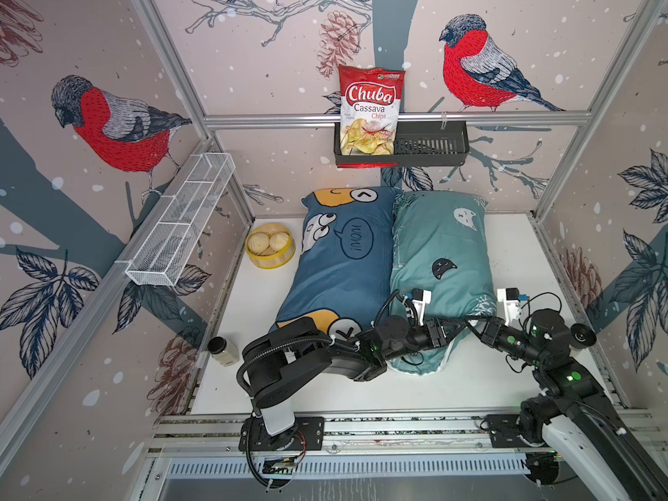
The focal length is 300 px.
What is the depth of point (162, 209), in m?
0.747
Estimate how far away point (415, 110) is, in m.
0.959
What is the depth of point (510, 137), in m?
1.031
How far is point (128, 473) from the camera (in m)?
0.671
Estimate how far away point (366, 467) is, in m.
0.706
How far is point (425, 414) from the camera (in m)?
0.781
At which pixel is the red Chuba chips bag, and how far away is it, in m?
(371, 99), 0.842 m
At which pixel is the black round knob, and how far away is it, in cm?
(580, 335), 78.9 cm
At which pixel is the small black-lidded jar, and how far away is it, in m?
(217, 344), 0.800 m
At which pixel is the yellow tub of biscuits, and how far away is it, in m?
(269, 246), 1.086 m
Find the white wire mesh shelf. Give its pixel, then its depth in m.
(154, 262), 0.706 m
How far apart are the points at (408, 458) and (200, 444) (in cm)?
50.6
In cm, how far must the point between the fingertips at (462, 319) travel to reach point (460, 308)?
4.9
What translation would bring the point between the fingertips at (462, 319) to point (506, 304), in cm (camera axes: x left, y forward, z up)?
-8.7, -5.0, 4.6
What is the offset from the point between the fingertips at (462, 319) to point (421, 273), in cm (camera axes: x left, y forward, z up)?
8.6, 12.3, 10.0
